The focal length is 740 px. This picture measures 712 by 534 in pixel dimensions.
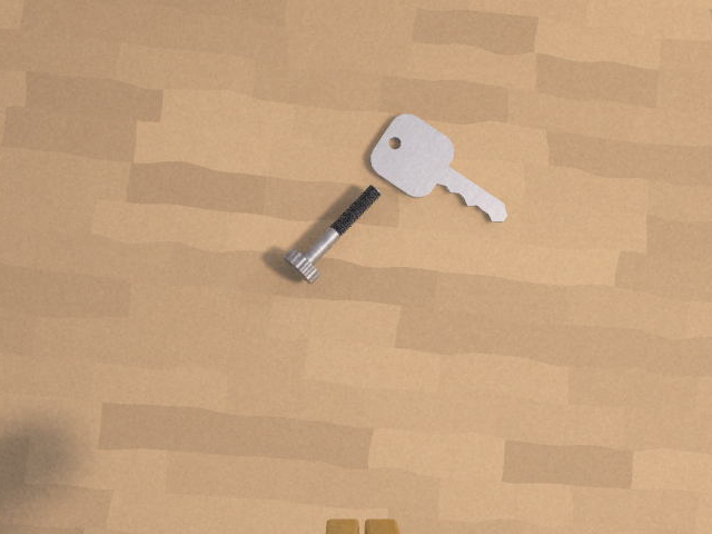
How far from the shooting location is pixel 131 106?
0.748 ft

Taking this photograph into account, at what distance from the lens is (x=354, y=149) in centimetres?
23.6

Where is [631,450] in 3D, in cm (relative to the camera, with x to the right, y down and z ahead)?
(8.7, 5.8, 23.8)

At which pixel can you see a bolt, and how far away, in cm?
(329, 237), 22.4 cm

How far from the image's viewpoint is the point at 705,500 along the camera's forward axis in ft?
0.786

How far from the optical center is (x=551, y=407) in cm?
23.6

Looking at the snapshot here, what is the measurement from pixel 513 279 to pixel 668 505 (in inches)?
3.36

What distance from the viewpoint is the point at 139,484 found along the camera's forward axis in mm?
217

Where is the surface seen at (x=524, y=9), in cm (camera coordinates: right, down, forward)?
(5.6, -8.5, 24.8)

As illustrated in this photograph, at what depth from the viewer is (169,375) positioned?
221 mm

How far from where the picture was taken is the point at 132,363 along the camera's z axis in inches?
8.68

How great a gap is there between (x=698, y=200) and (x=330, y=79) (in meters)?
0.127

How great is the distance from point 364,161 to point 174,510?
121mm

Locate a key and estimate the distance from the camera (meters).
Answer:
(426, 166), 0.236 meters

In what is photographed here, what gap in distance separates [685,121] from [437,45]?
0.284ft

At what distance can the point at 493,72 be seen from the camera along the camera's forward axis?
0.245 m
